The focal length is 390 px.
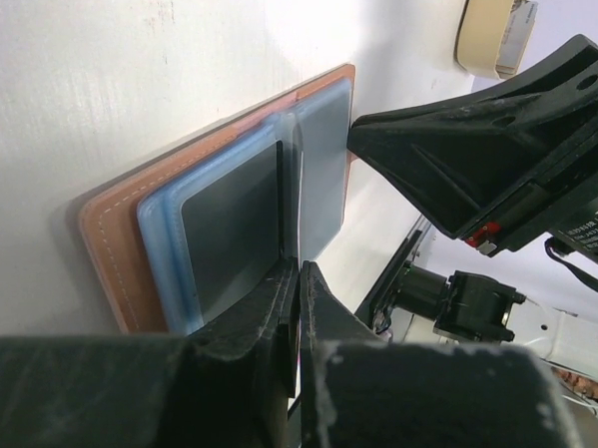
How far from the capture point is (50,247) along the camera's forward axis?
0.09m

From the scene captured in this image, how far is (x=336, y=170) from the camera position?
0.715 ft

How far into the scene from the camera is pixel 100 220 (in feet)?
0.33

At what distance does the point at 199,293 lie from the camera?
13.7cm

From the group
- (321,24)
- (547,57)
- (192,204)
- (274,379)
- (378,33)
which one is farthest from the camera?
(378,33)

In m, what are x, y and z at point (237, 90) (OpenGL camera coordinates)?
(-0.021, 0.046, -0.134)

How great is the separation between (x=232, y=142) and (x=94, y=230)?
54mm

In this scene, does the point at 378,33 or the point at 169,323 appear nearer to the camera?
the point at 169,323

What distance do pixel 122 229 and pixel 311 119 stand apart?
0.10m

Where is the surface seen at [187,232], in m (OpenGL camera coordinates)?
(-0.035, -0.003, -0.122)

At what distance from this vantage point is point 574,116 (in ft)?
0.53

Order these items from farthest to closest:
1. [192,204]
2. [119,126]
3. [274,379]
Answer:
1. [192,204]
2. [119,126]
3. [274,379]

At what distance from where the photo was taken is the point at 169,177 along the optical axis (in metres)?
0.12

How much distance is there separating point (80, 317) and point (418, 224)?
529mm

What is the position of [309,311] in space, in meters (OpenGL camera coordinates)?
(0.003, -0.020, -0.091)

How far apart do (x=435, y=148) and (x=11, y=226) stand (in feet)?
0.59

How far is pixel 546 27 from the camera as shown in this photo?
558mm

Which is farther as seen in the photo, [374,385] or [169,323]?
[169,323]

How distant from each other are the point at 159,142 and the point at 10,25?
43 mm

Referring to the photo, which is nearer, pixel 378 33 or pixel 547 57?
pixel 547 57

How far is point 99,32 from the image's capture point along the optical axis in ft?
0.29

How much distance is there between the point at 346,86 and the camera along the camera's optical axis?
0.650 feet

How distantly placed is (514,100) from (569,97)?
27mm
